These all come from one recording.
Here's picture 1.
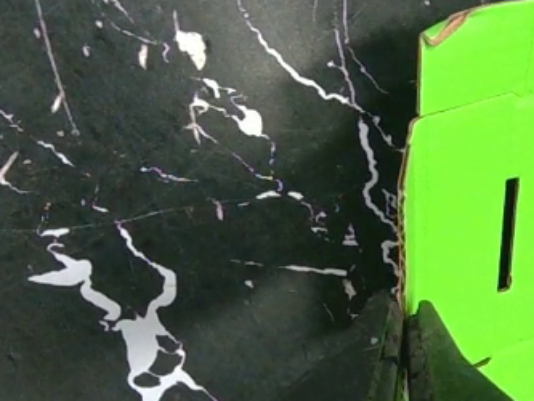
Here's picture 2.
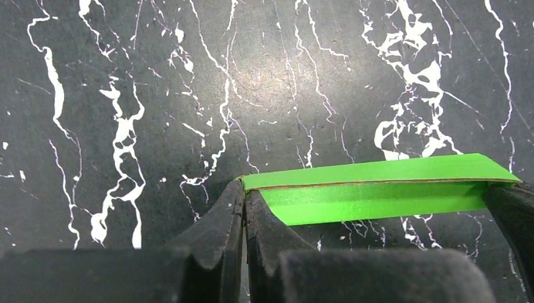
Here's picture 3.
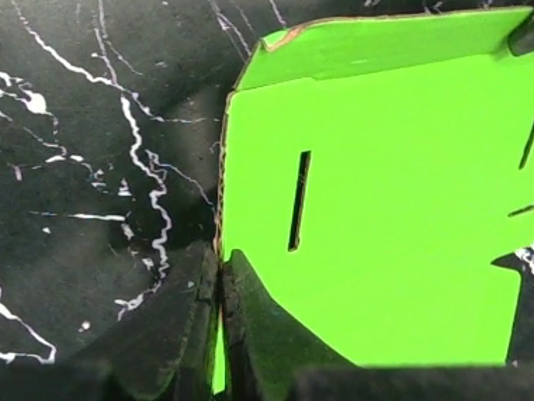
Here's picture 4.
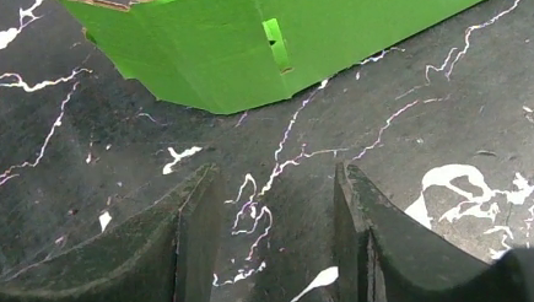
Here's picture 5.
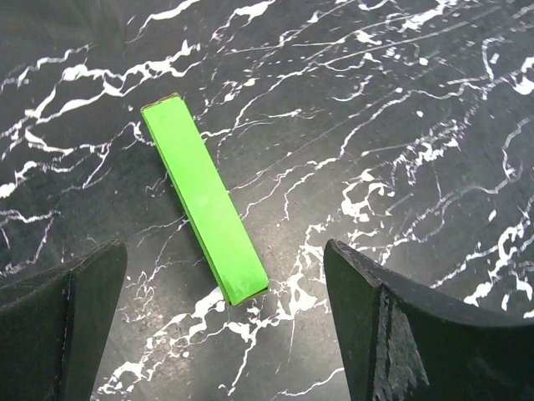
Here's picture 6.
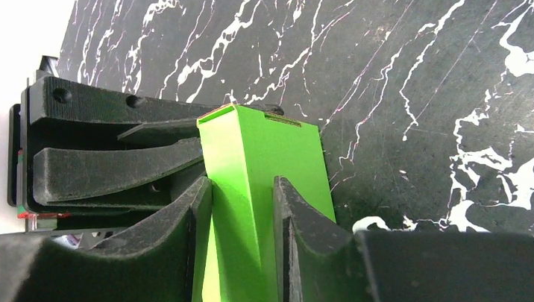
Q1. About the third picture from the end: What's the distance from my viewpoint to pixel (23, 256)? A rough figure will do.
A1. 200 mm

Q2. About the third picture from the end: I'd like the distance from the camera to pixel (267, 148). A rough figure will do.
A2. 193 mm

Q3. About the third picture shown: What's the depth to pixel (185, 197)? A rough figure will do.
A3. 221 mm

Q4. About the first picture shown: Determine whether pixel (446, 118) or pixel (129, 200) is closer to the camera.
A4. Pixel (446, 118)

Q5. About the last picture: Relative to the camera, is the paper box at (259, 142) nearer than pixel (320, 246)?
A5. No

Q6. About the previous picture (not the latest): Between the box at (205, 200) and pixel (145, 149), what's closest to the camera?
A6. The box at (205, 200)

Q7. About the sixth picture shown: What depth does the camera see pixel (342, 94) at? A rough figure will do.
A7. 197 mm

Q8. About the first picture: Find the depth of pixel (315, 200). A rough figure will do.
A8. 185 mm

